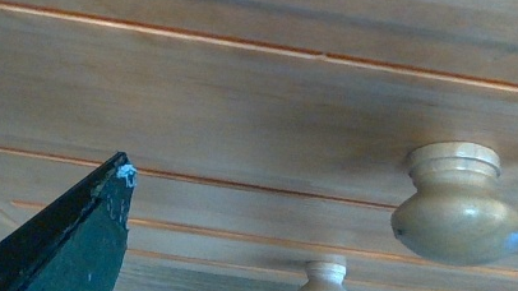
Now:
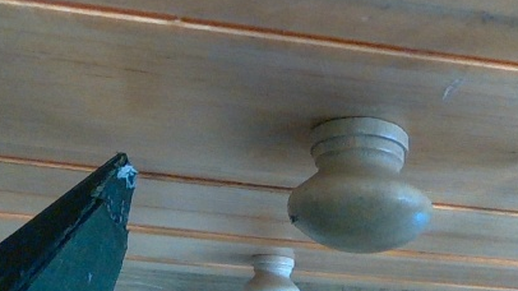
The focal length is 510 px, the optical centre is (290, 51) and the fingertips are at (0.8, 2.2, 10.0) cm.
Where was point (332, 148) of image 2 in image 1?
[433, 168]
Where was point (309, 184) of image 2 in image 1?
[414, 201]
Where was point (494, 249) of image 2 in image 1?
out of view
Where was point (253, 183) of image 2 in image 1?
[336, 196]
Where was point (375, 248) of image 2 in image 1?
[471, 263]
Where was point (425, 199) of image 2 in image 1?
out of view
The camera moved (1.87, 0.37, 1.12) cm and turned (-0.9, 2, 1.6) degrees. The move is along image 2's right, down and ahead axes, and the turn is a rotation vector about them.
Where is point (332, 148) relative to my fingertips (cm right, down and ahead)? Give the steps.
Same point in image 1: (433, 168)
Lens distortion: small
With the camera's turn undone = (433, 168) rotated by (0.9, -2, -1.6) degrees = (417, 155)
Parallax in x = 417 - 332 = 85 px
Pixels from centre = 417 - 290 = 127 px
Depth = (focal length · move right - pixels from centre · move ahead) / parallax = (510 · 1.87 - 127 · 1.12) / 85 = (953.7 - 142.24) / 85 = 811.46 / 85 = 9.5 cm
Right of the camera = (x - centre x) · depth / focal length = (332 - 290) · 9.5 / 510 = 0.8 cm
Down from the camera = (y - centre y) · depth / focal length = (148 - 51) · 9.5 / 510 = 1.8 cm
Offset = (right, down, depth) - fingertips = (0.8, 1.8, 9.5) - (0.8, 2.2, 10.0) = (0.0, -0.4, -0.5) cm
Between the fingers? yes
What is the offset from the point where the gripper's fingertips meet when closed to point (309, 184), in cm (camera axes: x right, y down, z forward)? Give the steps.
Same point in image 1: (414, 201)
Lens distortion: small
With the camera's turn undone = (414, 201) rotated by (0.9, -2, -1.6) degrees = (399, 188)
Parallax in x = 399 - 309 = 90 px
Pixels from centre = 399 - 290 = 109 px
Depth = (focal length · move right - pixels from centre · move ahead) / parallax = (510 · 1.87 - 109 · 1.12) / 90 = (953.7 - 122.08) / 90 = 831.62 / 90 = 9.2 cm
Right of the camera = (x - centre x) · depth / focal length = (309 - 290) · 9.2 / 510 = 0.3 cm
Down from the camera = (y - centre y) · depth / focal length = (184 - 51) · 9.2 / 510 = 2.4 cm
Offset = (right, down, depth) - fingertips = (0.3, 2.4, 9.2) - (0.8, 2.2, 10.0) = (-0.5, 0.2, -0.8) cm
Between the fingers? yes
